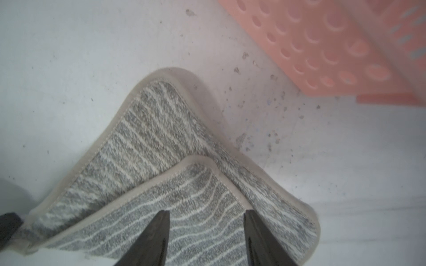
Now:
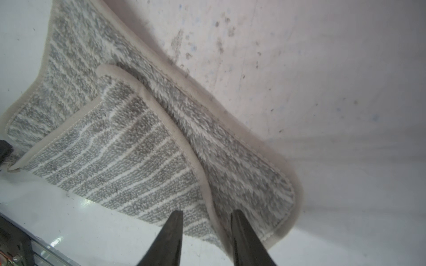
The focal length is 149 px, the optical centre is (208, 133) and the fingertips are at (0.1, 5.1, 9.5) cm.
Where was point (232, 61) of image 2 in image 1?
[276, 157]
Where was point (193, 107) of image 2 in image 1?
[256, 180]
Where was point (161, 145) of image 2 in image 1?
[229, 208]
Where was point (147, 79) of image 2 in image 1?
[219, 159]
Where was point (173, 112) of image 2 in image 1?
[239, 183]
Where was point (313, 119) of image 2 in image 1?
[317, 193]
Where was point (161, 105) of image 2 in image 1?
[228, 177]
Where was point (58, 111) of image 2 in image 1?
[114, 179]
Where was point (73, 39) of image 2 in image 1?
[151, 122]
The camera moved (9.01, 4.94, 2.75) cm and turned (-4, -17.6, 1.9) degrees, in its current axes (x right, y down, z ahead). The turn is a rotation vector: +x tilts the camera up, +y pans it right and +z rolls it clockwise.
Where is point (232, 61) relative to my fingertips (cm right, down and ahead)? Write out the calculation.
Same point in image 1: (276, 157)
Lens distortion: small
With the camera's turn undone = (276, 157) rotated by (4, 17.6, -1.9) degrees = (343, 147)
Disparity in x = 343 - 232 = 111 px
Pixels from centre = 343 - 208 = 135 px
Depth = (focal length * move right - pixels from centre * move ahead) / disparity = (149 * 9.01 - 135 * 2.75) / 111 = (1342.49 - 371.25) / 111 = 971.24 / 111 = 8.7 cm
Right of the camera ≈ 1.4 cm
Down from the camera ≈ -3.9 cm
Offset = (right, down, depth) - fingertips = (1.4, -3.9, 8.7) - (0.1, 5.1, 9.5) = (1.3, -9.0, -0.8) cm
Between the fingers? no
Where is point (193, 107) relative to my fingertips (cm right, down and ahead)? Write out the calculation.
Same point in image 1: (256, 180)
Lens distortion: small
With the camera's turn undone = (256, 180) rotated by (4, 17.6, -1.9) degrees = (314, 173)
Disparity in x = 314 - 193 = 121 px
Pixels from centre = 314 - 208 = 106 px
Depth = (focal length * move right - pixels from centre * move ahead) / disparity = (149 * 9.01 - 106 * 2.75) / 121 = (1342.49 - 291.5) / 121 = 1050.99 / 121 = 8.7 cm
Right of the camera = (x - centre x) * depth / focal length = (193 - 208) * 8.7 / 149 = -0.9 cm
Down from the camera = (y - centre y) * depth / focal length = (107 - 133) * 8.7 / 149 = -1.5 cm
Offset = (right, down, depth) - fingertips = (-0.9, -1.5, 8.7) - (0.1, 5.1, 9.5) = (-1.0, -6.6, -0.8) cm
Between the fingers? no
